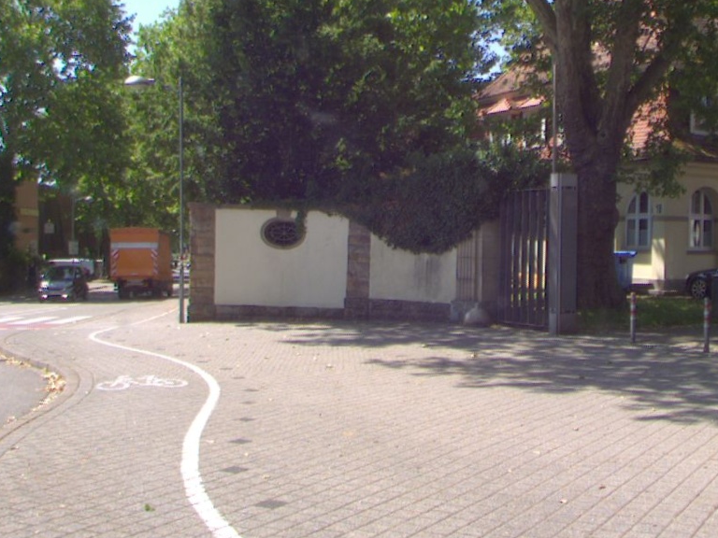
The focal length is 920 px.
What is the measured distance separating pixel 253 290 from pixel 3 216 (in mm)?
30771

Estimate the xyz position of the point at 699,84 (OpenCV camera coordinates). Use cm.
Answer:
(893, -464, 2356)

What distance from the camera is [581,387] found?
10.9 meters

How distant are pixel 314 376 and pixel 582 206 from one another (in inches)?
446

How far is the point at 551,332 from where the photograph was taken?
57.9 ft

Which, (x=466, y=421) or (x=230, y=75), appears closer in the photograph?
(x=466, y=421)

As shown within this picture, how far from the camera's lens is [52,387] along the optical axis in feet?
37.7

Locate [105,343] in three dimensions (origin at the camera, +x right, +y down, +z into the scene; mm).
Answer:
(-4486, 1265, 16597)

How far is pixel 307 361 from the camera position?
529 inches

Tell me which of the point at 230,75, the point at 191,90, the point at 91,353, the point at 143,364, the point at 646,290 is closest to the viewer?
the point at 143,364

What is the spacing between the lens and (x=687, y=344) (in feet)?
53.1

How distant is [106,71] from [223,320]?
26.8m

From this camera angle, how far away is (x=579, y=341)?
16.6 m

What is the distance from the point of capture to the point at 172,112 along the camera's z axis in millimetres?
23770

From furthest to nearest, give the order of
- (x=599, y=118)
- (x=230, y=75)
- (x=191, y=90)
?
(x=191, y=90) > (x=230, y=75) > (x=599, y=118)

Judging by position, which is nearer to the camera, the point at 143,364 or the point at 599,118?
the point at 143,364

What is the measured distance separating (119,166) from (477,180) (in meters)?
30.8

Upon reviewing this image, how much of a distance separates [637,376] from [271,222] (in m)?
12.5

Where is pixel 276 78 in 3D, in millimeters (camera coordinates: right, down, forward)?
(-1942, -4336, 21903)

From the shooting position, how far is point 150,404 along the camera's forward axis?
940 centimetres

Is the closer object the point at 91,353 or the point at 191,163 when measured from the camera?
the point at 91,353

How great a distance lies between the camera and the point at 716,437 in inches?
299

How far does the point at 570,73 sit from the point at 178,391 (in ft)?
42.7
